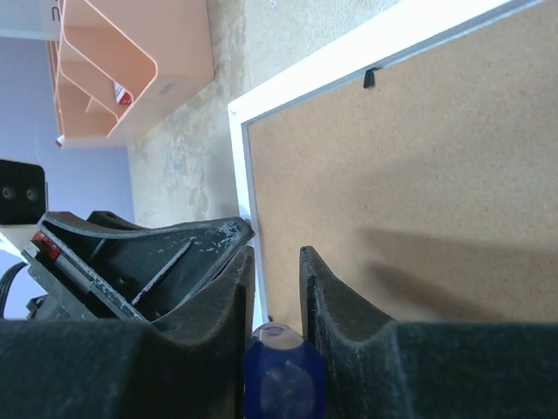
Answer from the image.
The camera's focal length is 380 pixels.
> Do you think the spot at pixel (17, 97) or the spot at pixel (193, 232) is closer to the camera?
spot at pixel (193, 232)
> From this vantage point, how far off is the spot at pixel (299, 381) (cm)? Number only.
7.8
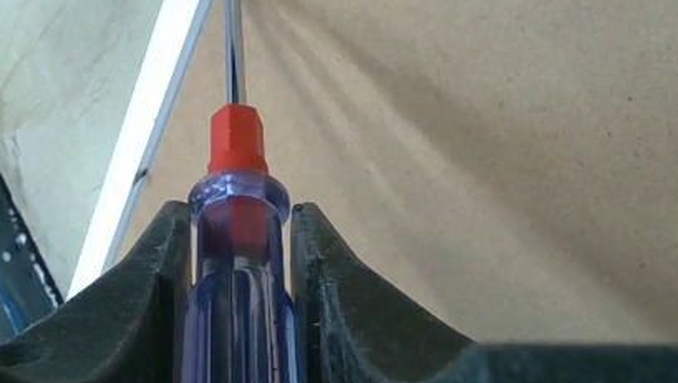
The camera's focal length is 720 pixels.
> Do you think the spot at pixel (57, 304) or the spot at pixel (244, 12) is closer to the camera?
spot at pixel (244, 12)
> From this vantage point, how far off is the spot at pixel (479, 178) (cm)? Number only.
16.2
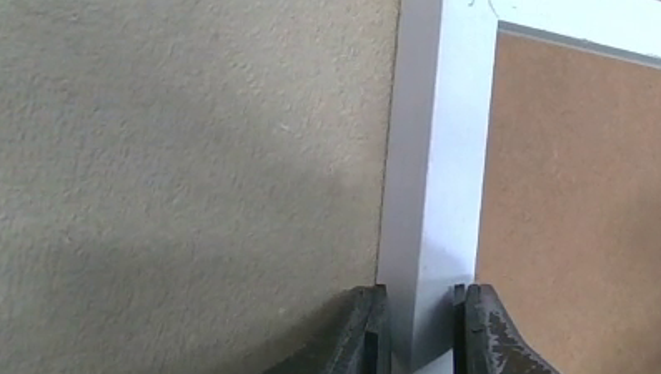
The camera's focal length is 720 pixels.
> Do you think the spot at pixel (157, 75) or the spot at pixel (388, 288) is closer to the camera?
spot at pixel (157, 75)
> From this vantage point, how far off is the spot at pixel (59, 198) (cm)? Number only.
12.2
